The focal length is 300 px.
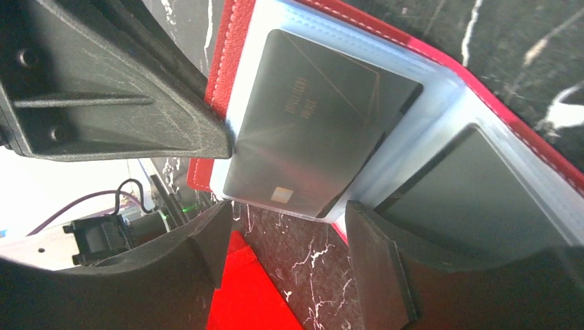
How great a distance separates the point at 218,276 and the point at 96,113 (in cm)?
8.3

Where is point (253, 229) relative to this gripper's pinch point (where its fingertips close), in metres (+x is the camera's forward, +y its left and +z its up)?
(0.110, 0.032, -0.035)

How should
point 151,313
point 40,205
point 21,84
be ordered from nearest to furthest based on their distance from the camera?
point 151,313 → point 21,84 → point 40,205

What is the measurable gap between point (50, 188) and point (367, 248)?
0.79m

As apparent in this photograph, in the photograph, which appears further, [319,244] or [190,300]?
[319,244]

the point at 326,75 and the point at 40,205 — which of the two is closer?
the point at 326,75

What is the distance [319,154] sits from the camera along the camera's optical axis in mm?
121

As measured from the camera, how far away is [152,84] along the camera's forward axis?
0.11 meters

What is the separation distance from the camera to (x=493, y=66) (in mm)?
90

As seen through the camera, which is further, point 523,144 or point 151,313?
point 523,144

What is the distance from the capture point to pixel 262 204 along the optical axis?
144 millimetres

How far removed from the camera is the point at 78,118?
122 mm

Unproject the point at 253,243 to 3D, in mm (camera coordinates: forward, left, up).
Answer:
(269, 36, -68)

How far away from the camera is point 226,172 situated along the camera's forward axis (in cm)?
13.1

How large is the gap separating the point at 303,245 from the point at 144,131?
0.13 m

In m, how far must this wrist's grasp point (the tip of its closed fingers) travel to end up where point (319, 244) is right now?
0.05

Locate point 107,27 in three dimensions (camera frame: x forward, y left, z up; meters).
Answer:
(0.105, 0.066, 0.050)

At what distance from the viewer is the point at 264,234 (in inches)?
9.68

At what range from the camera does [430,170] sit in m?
0.11

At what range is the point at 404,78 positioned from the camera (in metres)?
0.10

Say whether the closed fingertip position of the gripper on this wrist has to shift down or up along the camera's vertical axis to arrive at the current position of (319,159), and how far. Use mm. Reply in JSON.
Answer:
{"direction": "up", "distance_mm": 23}

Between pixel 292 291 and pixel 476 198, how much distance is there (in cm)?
17.0

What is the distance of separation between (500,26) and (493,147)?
3.6 cm

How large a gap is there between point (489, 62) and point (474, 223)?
5.5 cm

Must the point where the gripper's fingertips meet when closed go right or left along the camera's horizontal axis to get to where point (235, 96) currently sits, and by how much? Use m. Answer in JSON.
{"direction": "left", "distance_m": 0.019}

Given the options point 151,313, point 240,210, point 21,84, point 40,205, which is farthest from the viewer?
point 40,205

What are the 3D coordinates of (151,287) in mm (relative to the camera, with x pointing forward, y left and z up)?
(65, 31, -26)
